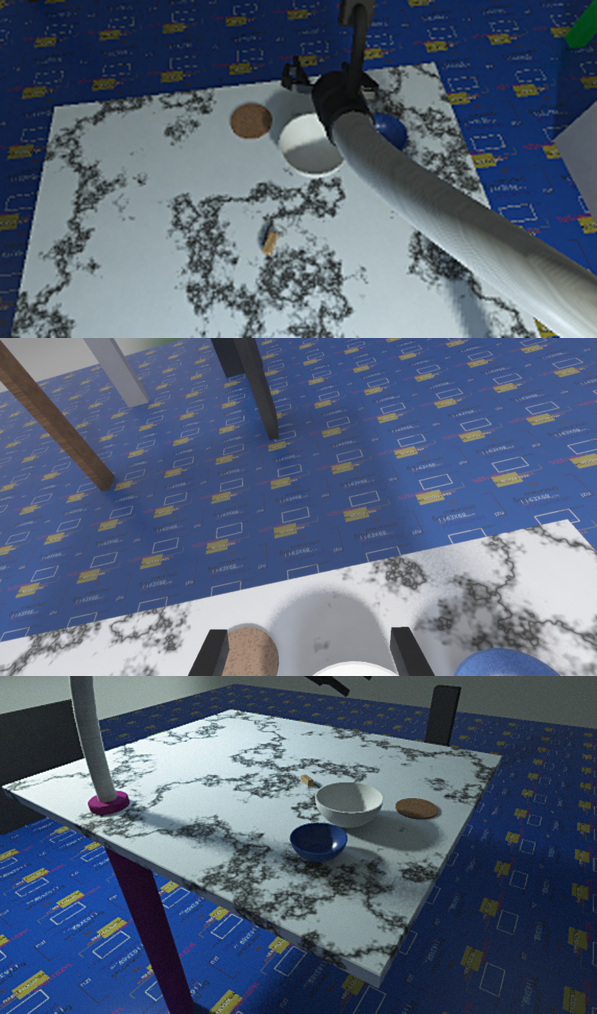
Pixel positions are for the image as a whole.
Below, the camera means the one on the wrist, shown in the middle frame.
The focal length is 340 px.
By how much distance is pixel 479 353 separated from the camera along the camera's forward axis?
7.938ft

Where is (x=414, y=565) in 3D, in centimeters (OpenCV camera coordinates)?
(15.7, 8.0, 46.0)

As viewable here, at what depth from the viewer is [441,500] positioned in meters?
1.614

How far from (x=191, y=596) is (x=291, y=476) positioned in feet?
2.822

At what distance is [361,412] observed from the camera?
2263 millimetres

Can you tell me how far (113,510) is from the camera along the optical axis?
7.080 ft

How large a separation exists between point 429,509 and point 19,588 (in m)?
2.217

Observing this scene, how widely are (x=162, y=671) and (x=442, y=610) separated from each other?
365mm

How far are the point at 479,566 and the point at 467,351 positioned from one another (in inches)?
101.32

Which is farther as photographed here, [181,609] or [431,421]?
[431,421]

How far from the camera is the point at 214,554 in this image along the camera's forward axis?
171.1 centimetres

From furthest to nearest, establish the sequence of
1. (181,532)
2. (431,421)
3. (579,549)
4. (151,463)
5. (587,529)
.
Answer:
1. (151,463)
2. (431,421)
3. (181,532)
4. (587,529)
5. (579,549)

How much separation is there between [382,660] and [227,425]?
237.3 cm

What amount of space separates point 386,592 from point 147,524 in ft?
6.059

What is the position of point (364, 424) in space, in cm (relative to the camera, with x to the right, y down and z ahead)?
(41.9, -52.2, 215.8)

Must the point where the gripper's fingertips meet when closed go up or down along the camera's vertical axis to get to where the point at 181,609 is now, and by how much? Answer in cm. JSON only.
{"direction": "down", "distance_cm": 9.6}

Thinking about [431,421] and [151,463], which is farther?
[151,463]

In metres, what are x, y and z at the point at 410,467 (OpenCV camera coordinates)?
(0.603, -0.212, 1.811)

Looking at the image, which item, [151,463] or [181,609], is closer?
[181,609]

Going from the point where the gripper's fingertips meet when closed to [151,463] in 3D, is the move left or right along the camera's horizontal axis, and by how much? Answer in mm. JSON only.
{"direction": "left", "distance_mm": 1057}

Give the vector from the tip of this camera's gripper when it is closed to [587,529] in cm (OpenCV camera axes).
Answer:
(115.0, 3.4, 121.3)

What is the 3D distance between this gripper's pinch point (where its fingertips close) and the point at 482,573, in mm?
372

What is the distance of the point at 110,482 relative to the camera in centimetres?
234.5

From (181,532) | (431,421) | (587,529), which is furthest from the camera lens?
(431,421)

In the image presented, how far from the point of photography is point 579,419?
69.49 inches

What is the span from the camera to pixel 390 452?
6.311ft

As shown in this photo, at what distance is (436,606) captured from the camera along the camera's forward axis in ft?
1.368
